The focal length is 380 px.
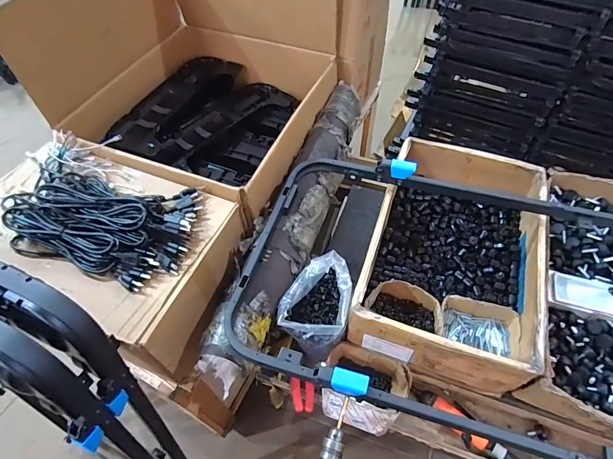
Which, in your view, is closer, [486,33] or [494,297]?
[494,297]

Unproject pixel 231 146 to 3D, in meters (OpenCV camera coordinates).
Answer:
(-0.220, -0.244, 1.114)

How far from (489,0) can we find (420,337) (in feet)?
4.264

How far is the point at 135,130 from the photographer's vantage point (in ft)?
3.358

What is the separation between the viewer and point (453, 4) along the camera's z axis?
4.637 feet

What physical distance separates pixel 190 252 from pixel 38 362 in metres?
0.291

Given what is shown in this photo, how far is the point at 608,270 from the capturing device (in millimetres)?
888

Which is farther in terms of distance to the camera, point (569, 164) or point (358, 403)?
point (569, 164)

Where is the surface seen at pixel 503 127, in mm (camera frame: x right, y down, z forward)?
(1025, -532, 1969)

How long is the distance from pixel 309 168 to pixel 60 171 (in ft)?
1.838

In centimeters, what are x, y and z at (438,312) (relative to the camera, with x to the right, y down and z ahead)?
(28.3, 17.8, 81.0)

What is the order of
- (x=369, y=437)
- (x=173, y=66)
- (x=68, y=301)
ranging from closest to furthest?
(x=68, y=301) < (x=173, y=66) < (x=369, y=437)

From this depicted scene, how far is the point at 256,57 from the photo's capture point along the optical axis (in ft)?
3.944

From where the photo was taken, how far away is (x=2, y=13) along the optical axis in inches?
28.83

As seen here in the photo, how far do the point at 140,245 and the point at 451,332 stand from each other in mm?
681

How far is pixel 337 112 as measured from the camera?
1.052 meters

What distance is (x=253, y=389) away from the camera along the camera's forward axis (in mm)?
1327

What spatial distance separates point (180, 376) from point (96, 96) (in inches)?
29.76

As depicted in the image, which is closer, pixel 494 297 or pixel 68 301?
pixel 68 301

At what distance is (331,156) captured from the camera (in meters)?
0.972

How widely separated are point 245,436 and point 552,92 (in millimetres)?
1692

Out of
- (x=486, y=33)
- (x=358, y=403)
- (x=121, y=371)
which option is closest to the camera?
(x=121, y=371)

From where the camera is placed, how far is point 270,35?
112.5 centimetres
